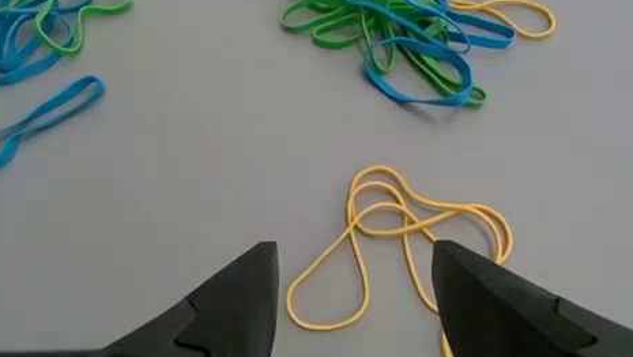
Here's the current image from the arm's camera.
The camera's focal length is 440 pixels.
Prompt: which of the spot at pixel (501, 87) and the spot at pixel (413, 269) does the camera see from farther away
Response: The spot at pixel (501, 87).

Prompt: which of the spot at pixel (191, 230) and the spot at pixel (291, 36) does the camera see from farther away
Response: The spot at pixel (291, 36).

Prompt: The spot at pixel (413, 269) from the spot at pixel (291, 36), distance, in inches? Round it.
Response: 6 inches.

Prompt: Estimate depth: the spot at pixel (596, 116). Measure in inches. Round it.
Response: 10 inches.

